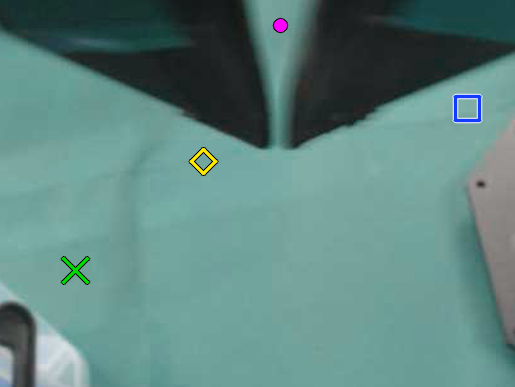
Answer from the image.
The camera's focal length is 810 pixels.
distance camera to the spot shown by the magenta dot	0.510 meters
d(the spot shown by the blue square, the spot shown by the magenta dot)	0.384 meters
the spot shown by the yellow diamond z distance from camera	0.474 meters
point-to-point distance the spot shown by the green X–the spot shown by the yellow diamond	0.095 meters
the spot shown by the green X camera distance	0.457 meters
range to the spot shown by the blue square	0.137 meters
